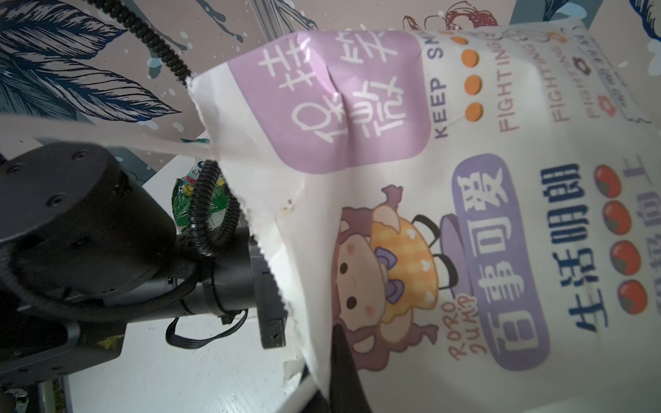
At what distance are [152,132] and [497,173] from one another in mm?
690

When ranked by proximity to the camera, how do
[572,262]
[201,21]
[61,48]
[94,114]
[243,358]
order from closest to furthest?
1. [572,262]
2. [243,358]
3. [61,48]
4. [94,114]
5. [201,21]

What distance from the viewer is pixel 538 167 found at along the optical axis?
0.324 feet

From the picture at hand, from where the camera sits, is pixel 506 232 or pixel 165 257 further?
pixel 165 257

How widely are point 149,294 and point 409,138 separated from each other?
169mm

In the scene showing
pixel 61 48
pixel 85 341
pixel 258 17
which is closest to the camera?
pixel 85 341

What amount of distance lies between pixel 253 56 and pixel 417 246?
0.341ft

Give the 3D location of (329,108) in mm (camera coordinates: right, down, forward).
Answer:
(0, -39, 102)

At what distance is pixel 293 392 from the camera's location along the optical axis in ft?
0.212

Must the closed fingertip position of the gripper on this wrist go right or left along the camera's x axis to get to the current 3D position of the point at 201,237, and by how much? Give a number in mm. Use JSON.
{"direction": "left", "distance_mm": 73}

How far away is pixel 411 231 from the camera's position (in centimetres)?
10.4

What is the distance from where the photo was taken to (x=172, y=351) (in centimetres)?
30.2

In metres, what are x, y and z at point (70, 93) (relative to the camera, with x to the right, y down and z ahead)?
(-0.491, -0.195, 0.438)

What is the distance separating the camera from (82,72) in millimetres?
438

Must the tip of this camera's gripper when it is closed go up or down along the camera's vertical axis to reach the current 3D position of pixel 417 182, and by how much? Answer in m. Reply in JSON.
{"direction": "up", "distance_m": 0.059}

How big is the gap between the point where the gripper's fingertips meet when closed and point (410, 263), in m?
0.045

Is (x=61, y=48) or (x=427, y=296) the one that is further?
(x=61, y=48)

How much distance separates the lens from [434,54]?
0.345 feet

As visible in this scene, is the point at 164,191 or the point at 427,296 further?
the point at 164,191

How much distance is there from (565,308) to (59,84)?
0.719 m

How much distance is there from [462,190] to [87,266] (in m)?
0.173

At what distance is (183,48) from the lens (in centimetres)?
53.0

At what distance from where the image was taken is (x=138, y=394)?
0.285m

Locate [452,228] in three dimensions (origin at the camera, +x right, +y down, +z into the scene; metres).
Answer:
(0.054, 0.010, 0.101)

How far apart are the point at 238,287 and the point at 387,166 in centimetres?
11.5

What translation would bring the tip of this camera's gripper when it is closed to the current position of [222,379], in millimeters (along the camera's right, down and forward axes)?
(-124, 142, 175)

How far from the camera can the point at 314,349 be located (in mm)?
69
